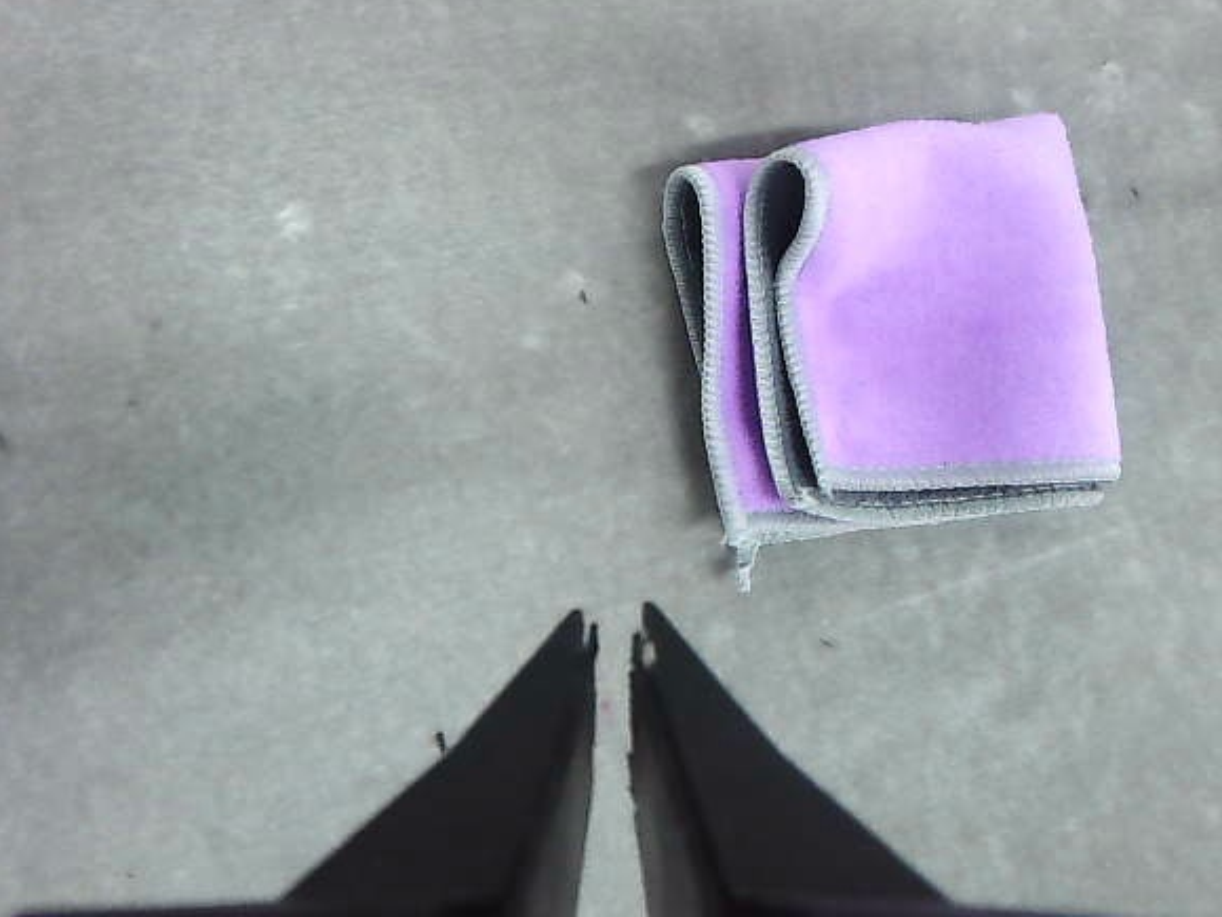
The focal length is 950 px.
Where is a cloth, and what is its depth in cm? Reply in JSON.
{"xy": [921, 317], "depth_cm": 28.5}
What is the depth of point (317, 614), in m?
0.24
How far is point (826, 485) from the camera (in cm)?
26.3
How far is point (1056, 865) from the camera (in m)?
0.29
